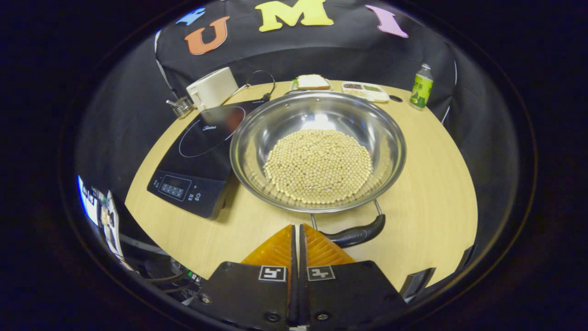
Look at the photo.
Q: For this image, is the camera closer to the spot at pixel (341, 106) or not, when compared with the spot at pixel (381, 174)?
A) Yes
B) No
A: B
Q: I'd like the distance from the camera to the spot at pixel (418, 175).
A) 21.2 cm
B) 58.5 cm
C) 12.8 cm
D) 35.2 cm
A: A
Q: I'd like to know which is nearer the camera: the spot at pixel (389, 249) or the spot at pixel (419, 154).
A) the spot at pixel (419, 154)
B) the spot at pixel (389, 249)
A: B
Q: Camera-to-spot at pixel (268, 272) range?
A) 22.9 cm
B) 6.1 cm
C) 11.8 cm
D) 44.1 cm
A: B
